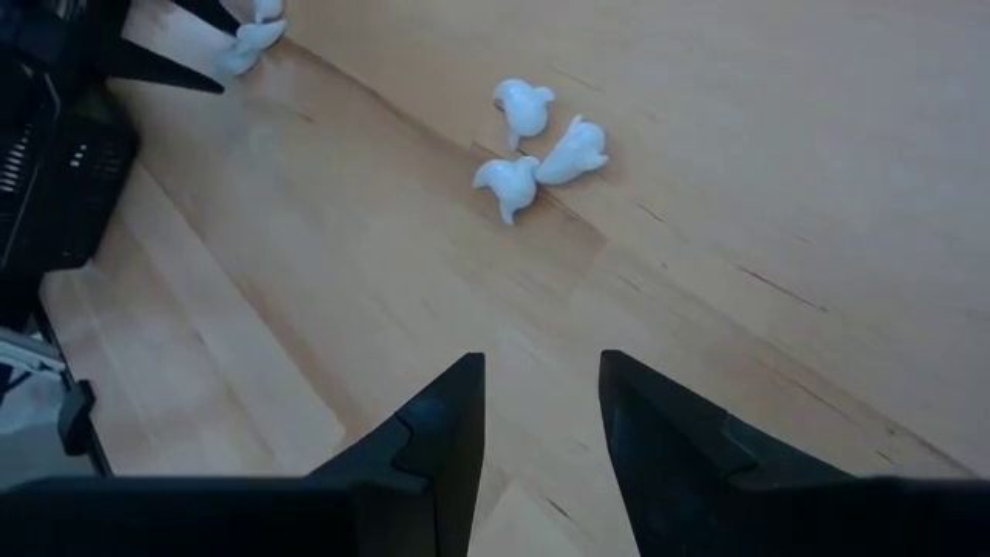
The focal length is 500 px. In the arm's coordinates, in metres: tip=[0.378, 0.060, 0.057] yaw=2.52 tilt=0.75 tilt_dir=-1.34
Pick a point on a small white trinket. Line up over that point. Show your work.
Small white trinket: at (506, 177)
Where the gripper would land: (645, 357)
Offset right in the picture ≈ -0.046 m
Offset up in the picture ≈ 0.064 m
Picture right, in the arm's axes = (cos(yaw), sin(yaw)) = (cos(2.52), sin(2.52)) = (-0.813, 0.582)
Picture up, in the arm's axes = (-sin(yaw), cos(yaw)) = (-0.582, -0.813)
Move = offset right × picture right + offset up × picture up = -0.046 × (-0.813, 0.582) + 0.064 × (-0.582, -0.813) = (0.000, -0.079) m
New position = tip + move = (0.378, 0.060) + (0.000, -0.079) = (0.378, -0.019) m
Length of the move = √(0.000² + (-0.079)²) = 0.079 m
Lined up before moving (within 0.02 m)? 0.079 ≥ 0.02, so no
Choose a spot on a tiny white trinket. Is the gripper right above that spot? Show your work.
Tiny white trinket: at (576, 157)
Where the gripper would land: (645, 357)
Offset right in the picture ≈ -0.018 m
Offset up in the picture ≈ 0.066 m
Picture right, in the arm's axes = (cos(yaw), sin(yaw)) = (cos(2.52), sin(2.52)) = (-0.813, 0.582)
Picture up, in the arm's axes = (-sin(yaw), cos(yaw)) = (-0.582, -0.813)
Move = offset right × picture right + offset up × picture up = -0.018 × (-0.813, 0.582) + 0.066 × (-0.582, -0.813) = (-0.024, -0.064) m
New position = tip + move = (0.378, 0.060) + (-0.024, -0.064) = (0.354, -0.004) m
Length of the move = √((-0.024)² + (-0.064)²) = 0.068 m
Lined up (within 0.02 m)? 0.068 ≥ 0.02, so no
